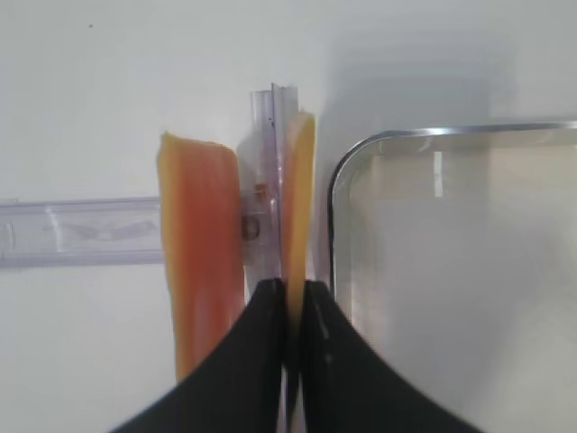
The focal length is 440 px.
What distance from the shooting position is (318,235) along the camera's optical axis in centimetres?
22.1

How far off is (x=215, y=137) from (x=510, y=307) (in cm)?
16.8

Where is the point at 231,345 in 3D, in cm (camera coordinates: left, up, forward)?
(1.1, -2.8, 8.3)

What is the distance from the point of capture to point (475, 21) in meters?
0.199

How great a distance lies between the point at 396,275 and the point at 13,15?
0.757 ft

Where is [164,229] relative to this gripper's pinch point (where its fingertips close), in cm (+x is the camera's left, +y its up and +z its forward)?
(3.7, 1.8, 0.7)

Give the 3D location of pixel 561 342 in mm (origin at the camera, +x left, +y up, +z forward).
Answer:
(-133, -72, 219)

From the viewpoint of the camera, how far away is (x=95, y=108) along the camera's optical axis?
0.732ft

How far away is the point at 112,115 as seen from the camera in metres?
0.223

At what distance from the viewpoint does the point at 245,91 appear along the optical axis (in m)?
0.214

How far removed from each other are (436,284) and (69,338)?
19.8cm

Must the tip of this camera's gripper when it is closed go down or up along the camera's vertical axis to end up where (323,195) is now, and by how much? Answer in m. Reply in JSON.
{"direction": "up", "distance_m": 0.029}

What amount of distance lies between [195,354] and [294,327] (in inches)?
1.86

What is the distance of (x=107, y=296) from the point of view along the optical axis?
0.781ft

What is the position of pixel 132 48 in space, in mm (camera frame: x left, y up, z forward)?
(76, 72, 216)

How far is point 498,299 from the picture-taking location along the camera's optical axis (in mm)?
219

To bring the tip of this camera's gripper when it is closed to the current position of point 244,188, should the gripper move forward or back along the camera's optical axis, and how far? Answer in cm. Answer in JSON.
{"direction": "forward", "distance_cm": 9.7}

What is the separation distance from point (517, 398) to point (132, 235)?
21.3cm

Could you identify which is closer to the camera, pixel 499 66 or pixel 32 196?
pixel 499 66

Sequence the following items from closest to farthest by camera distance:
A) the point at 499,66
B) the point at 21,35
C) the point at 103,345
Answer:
the point at 499,66 < the point at 21,35 < the point at 103,345

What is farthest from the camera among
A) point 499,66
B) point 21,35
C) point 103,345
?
point 103,345

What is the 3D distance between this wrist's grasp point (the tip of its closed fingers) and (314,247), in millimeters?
102

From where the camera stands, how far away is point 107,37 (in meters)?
0.217

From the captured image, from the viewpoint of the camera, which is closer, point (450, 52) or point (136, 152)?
point (450, 52)

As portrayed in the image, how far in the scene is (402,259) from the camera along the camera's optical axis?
22.1 cm

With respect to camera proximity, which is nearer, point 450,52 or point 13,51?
point 450,52

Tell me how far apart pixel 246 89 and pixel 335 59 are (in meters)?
0.045
